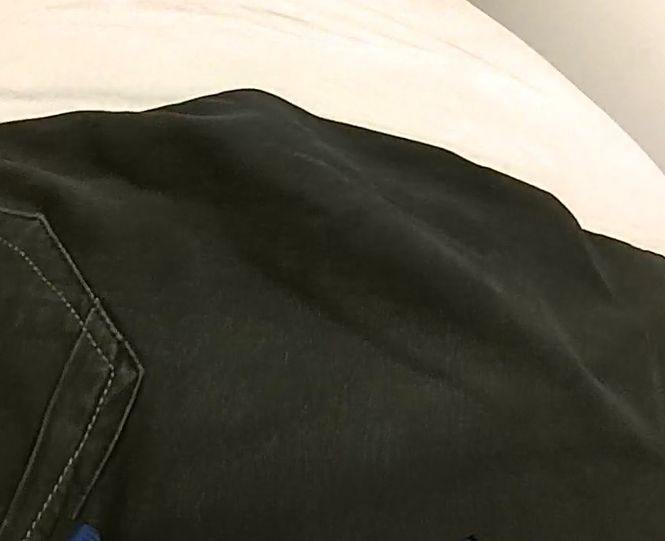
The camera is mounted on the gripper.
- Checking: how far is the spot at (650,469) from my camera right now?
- ~17.6 centimeters
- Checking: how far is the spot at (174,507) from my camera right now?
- ~10.9 centimeters
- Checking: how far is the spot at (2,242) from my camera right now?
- ~13.4 centimeters
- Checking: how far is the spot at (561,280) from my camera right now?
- ~22.2 centimeters
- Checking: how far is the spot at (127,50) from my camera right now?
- ~26.6 centimeters
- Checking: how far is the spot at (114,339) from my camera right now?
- ~13.0 centimeters
